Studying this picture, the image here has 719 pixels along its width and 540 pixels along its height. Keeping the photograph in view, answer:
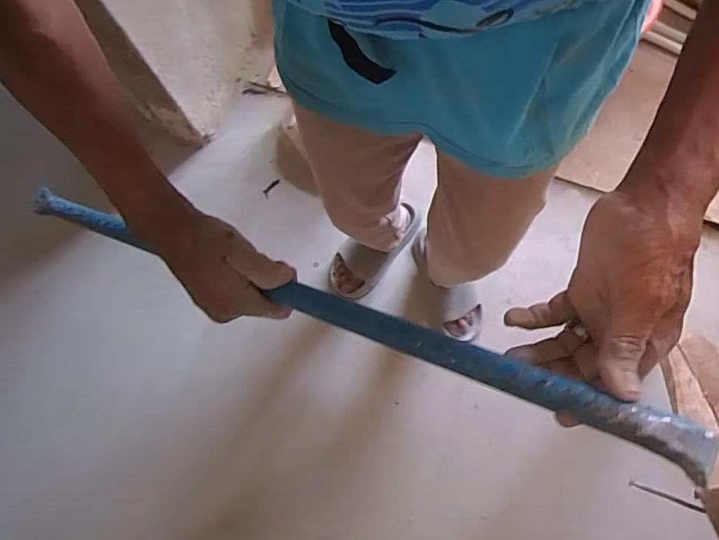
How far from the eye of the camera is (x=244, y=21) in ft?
4.024

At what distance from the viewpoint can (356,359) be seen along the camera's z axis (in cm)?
112.6

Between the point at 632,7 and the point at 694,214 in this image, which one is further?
the point at 632,7

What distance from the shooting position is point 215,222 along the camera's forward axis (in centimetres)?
40.3

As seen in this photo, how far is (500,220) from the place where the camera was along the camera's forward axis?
1.984ft

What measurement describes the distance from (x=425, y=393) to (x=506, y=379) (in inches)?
33.09

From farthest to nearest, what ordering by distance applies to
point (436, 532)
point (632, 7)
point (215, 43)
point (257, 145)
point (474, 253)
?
point (257, 145)
point (215, 43)
point (436, 532)
point (474, 253)
point (632, 7)

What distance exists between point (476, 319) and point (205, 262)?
32.30 inches

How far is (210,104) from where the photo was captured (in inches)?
48.23

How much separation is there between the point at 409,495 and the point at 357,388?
0.249m

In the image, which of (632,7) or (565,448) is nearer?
(632,7)

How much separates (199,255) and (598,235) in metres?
0.292

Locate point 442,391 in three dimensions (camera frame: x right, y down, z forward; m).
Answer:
(0.190, 0.276, 1.106)

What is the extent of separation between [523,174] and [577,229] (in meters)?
0.767

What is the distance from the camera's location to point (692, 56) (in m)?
0.304

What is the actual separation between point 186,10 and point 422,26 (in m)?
0.876

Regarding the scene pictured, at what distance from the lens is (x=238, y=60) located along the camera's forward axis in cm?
128.0

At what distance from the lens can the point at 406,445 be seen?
1.078 m

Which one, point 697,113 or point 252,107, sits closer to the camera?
point 697,113

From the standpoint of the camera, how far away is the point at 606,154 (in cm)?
116.7

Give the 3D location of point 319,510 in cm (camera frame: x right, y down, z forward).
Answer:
(-8.1, 50.4, 104.5)

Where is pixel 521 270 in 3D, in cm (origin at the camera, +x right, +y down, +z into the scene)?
(39.1, 0.1, 116.0)

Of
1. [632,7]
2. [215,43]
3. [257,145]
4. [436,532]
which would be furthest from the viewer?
[257,145]
